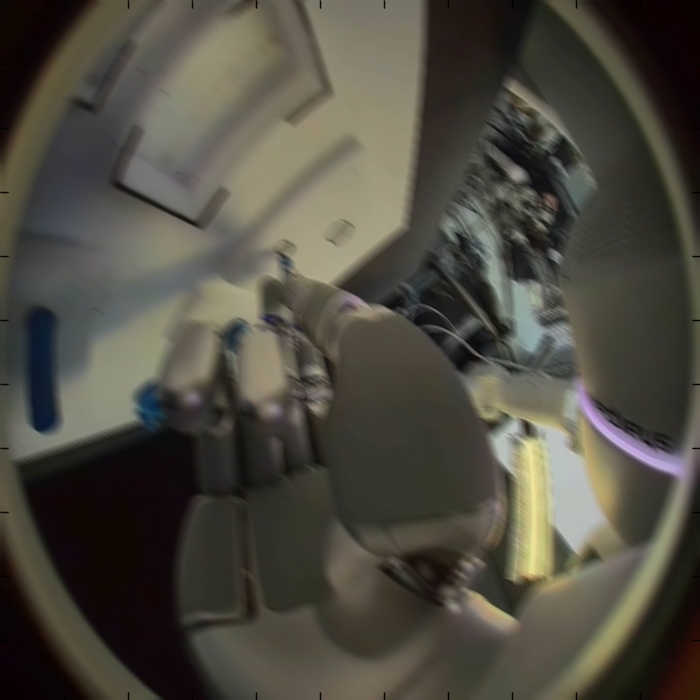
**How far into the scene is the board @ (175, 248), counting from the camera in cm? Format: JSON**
{"answer_cm": 7.5}

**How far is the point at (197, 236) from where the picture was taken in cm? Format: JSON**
{"answer_cm": 8.1}

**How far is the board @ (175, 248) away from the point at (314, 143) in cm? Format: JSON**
{"answer_cm": 8.5}

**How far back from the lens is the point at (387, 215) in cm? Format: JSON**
{"answer_cm": 18.8}

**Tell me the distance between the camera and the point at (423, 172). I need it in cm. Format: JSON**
{"answer_cm": 15.8}

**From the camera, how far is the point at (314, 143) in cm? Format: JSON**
{"answer_cm": 8.0}

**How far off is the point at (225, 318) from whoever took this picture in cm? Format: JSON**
{"answer_cm": 15.6}

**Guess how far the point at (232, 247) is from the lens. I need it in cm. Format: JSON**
{"answer_cm": 10.4}

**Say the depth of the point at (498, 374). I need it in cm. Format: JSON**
{"answer_cm": 39.5}

